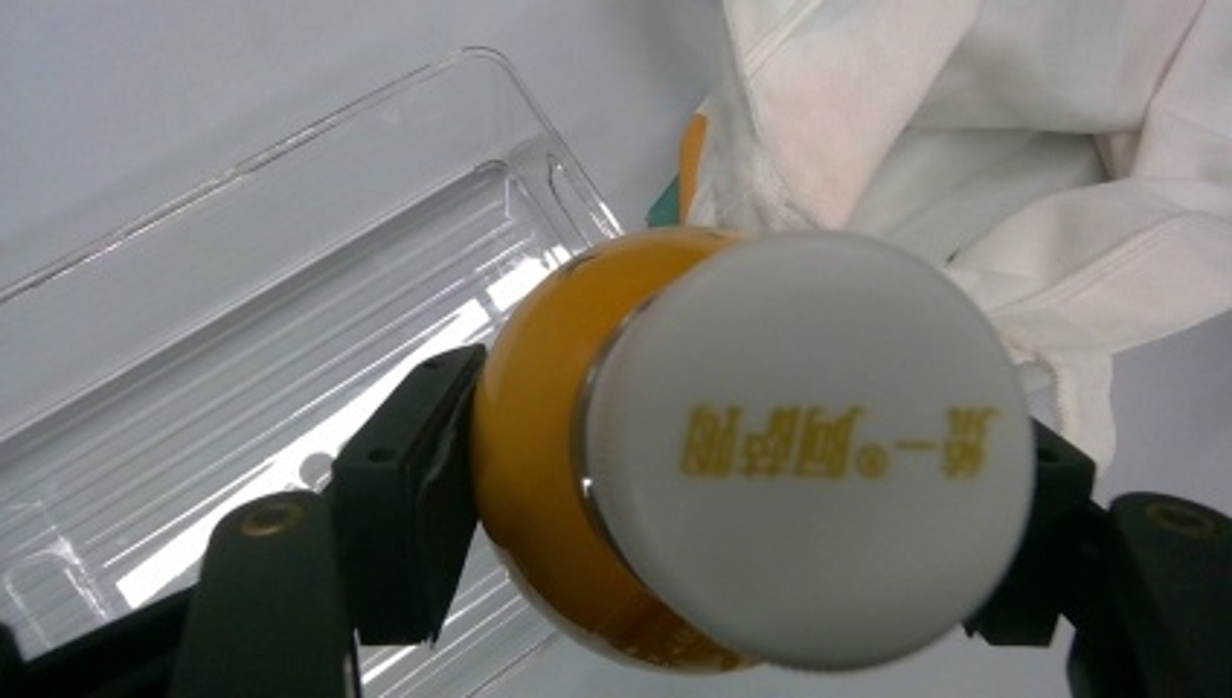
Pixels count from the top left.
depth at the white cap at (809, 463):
5cm
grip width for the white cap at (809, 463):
3cm
